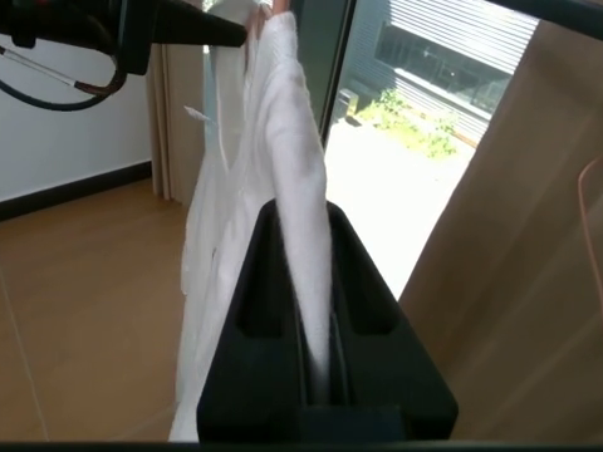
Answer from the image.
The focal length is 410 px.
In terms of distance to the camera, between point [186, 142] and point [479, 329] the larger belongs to point [186, 142].
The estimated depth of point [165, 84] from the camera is 82.1 cm.
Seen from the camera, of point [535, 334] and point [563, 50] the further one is point [535, 334].
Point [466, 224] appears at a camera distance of 53.9 cm.
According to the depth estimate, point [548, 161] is 45.4 cm from the camera.
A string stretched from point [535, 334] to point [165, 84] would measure 77.3 cm.
